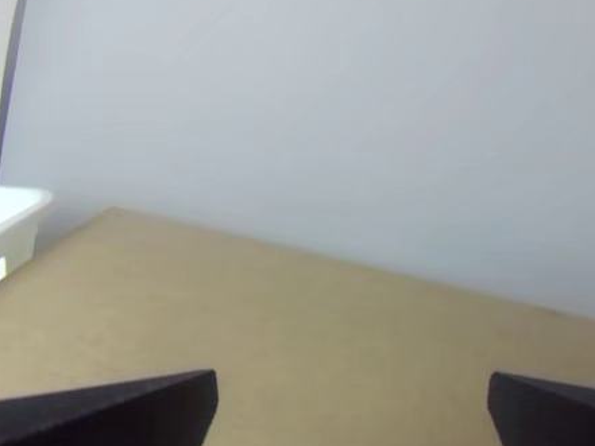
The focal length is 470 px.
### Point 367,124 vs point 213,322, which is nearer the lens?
Point 213,322

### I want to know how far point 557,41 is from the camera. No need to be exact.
61 cm

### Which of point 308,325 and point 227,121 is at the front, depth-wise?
Point 308,325

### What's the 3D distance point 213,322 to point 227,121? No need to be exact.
44 cm

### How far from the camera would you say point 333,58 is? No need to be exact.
68 cm

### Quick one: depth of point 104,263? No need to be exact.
43 cm

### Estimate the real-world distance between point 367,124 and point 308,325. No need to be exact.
40 cm

